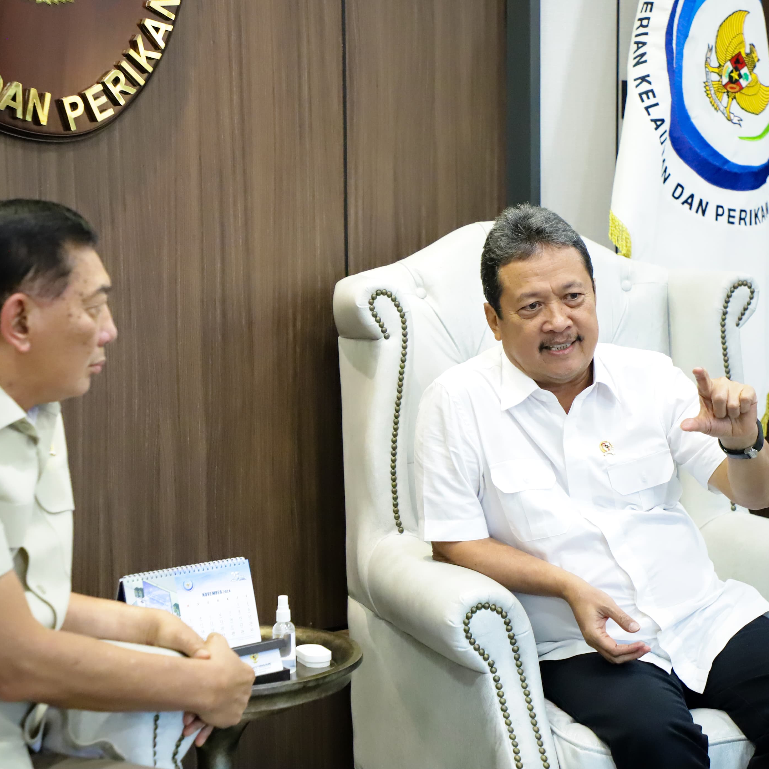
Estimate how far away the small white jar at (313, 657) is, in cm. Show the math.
Opposite edges: (295, 655), (332, 655)
Actual span ≈ 6.8 cm
Span in pixels = 332 − 295 = 37 px
Focal length ≈ 1020 px
Distance = focal length × actual span / span in pixels = 1020 × 6.8 / 37 = 187.5 cm
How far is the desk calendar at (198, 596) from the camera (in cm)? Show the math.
Opposite edges: (118, 599), (251, 578)
Actual span ≈ 24.7 cm
Span in pixels = √((251 − 118)² + (599 − 578)²) = 135 px
Distance = focal length × actual span / span in pixels = 1020 × 24.7 / 135 = 186.6 cm
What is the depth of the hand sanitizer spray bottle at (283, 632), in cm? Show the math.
Opposite edges: (287, 595), (291, 672)
Actual span ≈ 15.1 cm
Span in pixels = √((291 − 287)² + (672 − 595)²) = 77 px
Distance = focal length × actual span / span in pixels = 1020 × 15.1 / 77 = 200.0 cm
